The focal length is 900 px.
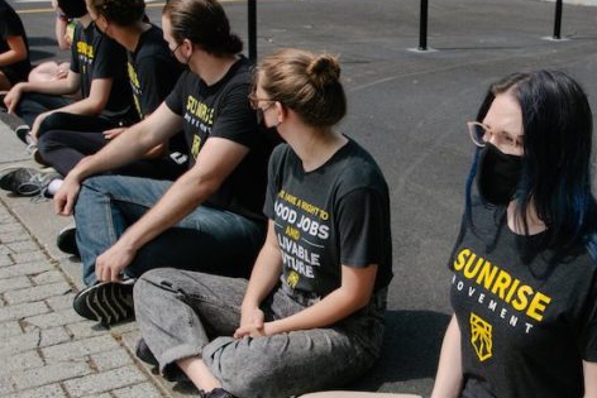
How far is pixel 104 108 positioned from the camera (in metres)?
6.13

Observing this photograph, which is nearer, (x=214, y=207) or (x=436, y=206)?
(x=214, y=207)

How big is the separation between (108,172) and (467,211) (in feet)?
8.88

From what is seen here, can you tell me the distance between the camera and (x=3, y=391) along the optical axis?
11.9 feet

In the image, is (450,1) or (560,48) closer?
(560,48)

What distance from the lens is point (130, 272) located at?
3.99 metres

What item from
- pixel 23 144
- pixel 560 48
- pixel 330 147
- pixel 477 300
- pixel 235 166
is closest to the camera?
pixel 477 300

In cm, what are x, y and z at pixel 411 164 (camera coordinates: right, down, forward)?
(79, -24, 623)

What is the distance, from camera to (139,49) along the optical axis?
519 cm

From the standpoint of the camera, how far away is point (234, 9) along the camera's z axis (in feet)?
48.0

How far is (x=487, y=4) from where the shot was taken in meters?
15.6

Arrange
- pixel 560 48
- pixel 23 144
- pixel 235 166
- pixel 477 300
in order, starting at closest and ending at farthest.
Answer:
pixel 477 300
pixel 235 166
pixel 23 144
pixel 560 48

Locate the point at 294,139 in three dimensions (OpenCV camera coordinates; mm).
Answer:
(-12, -217, 3320)

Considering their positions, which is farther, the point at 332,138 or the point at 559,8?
the point at 559,8

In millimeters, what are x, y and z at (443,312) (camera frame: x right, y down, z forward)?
(664, 524, 4078)

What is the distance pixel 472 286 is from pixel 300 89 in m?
1.04

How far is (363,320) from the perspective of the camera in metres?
3.35

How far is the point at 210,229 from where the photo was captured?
402 centimetres

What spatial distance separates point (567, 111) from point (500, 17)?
12043 millimetres

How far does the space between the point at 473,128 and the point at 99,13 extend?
3397 millimetres

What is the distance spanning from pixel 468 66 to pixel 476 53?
857mm

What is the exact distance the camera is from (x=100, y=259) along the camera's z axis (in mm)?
3989

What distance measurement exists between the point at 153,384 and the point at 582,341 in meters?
1.89
